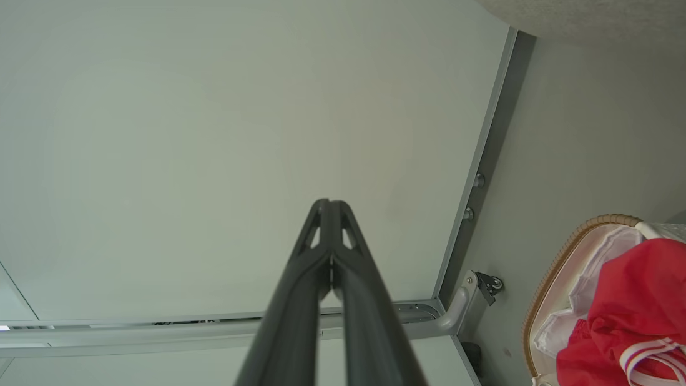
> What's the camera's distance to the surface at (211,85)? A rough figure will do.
0.55 m
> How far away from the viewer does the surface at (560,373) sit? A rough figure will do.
0.43 m
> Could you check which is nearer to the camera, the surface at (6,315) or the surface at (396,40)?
the surface at (396,40)
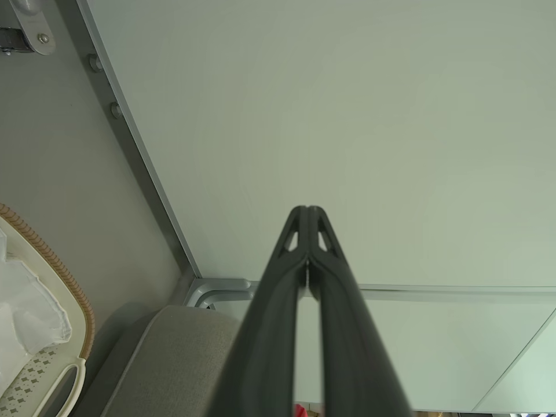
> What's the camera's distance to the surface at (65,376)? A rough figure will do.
0.41 m
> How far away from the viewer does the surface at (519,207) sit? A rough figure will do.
0.59 m
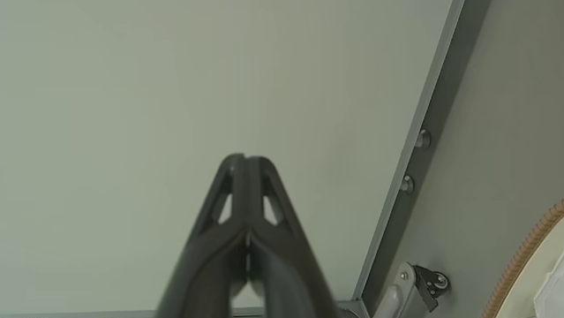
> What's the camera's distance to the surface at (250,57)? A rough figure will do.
0.64 m
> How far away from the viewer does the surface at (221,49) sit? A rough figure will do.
0.62 m
